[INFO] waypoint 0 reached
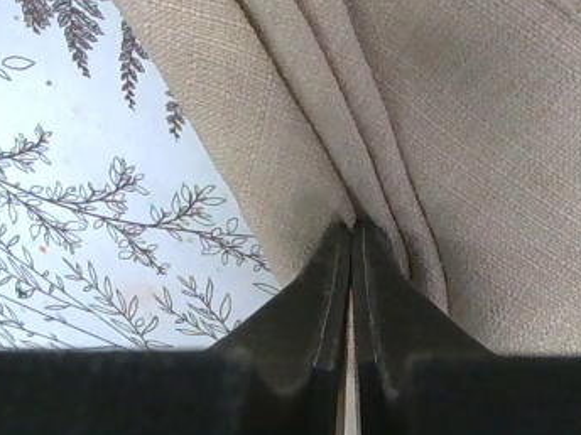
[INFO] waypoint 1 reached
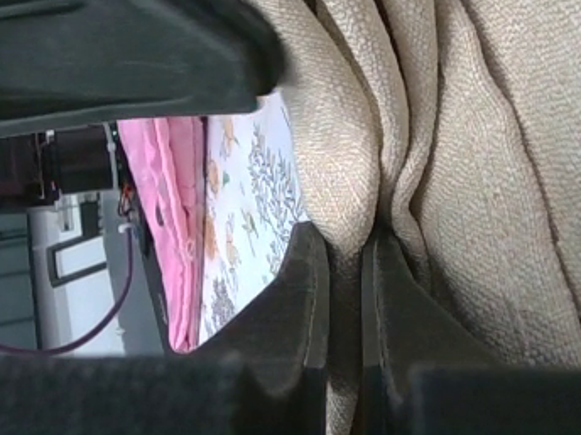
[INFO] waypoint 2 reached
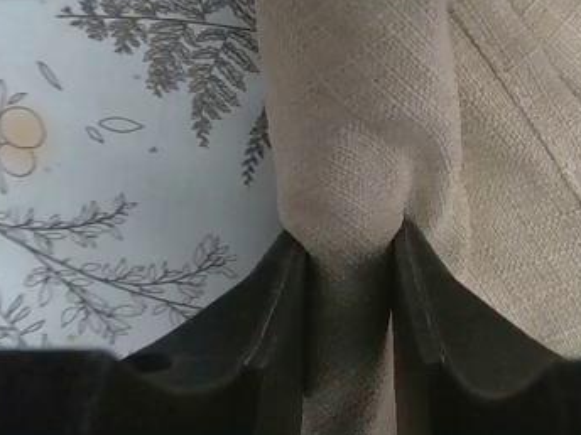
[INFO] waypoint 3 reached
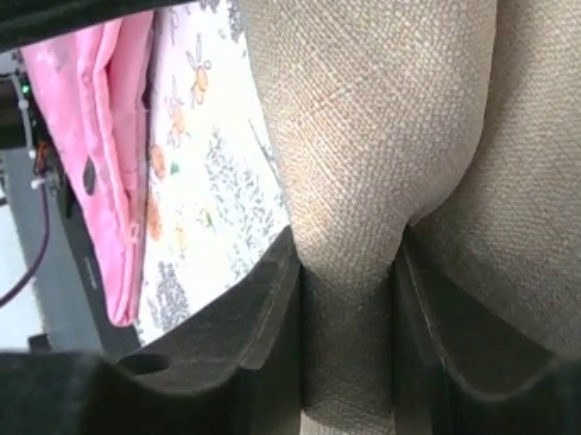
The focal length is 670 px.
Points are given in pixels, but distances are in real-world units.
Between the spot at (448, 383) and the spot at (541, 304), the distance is 62 millimetres.
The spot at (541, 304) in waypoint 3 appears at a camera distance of 119 millimetres.
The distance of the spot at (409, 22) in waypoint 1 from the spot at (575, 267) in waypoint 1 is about 50 millimetres.
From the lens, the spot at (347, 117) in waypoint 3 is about 108 millimetres away.
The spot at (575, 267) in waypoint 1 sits 98 millimetres from the camera.
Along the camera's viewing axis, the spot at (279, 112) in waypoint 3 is 117 millimetres out.
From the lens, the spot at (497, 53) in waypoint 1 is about 109 millimetres away.
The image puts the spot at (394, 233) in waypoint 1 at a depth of 134 millimetres.
